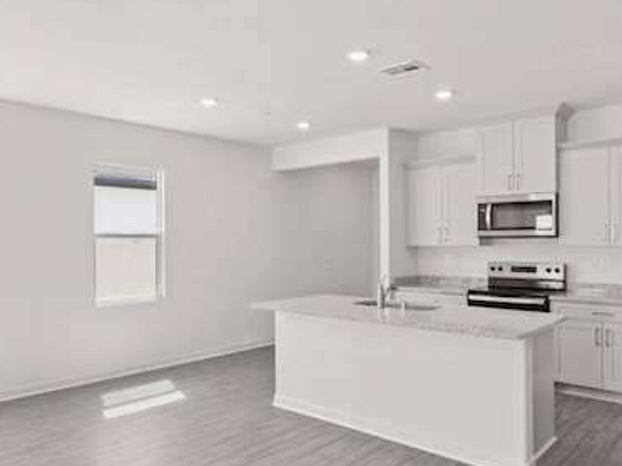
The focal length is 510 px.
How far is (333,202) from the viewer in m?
8.08

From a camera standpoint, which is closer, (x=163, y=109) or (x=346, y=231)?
(x=163, y=109)

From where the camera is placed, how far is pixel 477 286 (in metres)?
6.09

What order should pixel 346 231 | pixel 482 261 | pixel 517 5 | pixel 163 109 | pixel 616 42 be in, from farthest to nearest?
1. pixel 346 231
2. pixel 482 261
3. pixel 163 109
4. pixel 616 42
5. pixel 517 5

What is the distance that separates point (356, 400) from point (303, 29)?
2.67 meters

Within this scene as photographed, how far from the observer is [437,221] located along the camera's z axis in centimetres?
608

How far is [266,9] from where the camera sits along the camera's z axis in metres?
2.86

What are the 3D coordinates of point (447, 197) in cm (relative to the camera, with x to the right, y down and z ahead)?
(152, -40, 602)

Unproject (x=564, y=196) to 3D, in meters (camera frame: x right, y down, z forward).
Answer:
(2.45, -0.36, 5.31)

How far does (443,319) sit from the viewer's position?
3.43 metres

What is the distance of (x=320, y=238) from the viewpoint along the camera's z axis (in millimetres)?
7878

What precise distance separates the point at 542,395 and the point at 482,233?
2.45 meters

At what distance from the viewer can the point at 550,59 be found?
153 inches

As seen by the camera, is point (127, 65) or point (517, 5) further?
point (127, 65)

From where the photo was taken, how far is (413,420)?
12.0ft

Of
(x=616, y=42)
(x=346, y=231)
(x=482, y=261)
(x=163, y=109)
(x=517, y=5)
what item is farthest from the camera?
(x=346, y=231)

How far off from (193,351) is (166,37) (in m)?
3.97

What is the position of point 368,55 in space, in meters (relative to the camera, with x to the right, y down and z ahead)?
(0.39, -1.25, 3.68)

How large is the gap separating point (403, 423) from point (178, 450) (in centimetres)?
159

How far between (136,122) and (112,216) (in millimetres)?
1062

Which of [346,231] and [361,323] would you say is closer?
[361,323]

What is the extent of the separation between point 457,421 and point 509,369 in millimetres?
506

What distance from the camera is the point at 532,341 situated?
10.9 ft
